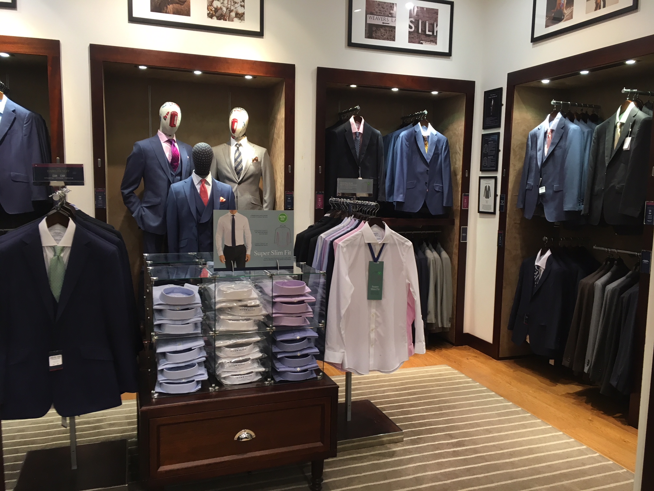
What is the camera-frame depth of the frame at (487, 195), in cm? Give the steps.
Edges: (488, 176), (487, 213)
Real size across the line of sight ≈ 33.5 cm
Size in the image = √((488 − 487)² + (213 − 176)²) = 37 px
Focal length ≈ 550 px
Distance = focal length × real size / size in the image = 550 × 33.5 / 37 = 498.0 cm
